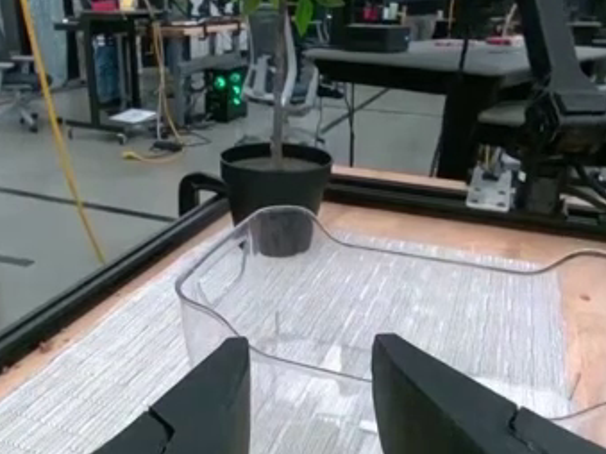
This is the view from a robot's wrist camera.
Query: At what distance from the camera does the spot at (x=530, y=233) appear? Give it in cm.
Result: The spot at (x=530, y=233) sits about 70.5 cm away.
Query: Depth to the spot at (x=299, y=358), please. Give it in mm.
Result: 439 mm from the camera.
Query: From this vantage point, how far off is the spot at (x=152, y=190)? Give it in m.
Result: About 3.372 m from the camera.
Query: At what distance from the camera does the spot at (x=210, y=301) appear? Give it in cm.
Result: That's 37.2 cm.
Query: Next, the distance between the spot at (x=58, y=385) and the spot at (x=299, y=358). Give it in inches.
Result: 7.0 in or so.
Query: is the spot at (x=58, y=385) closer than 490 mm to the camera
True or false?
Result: true
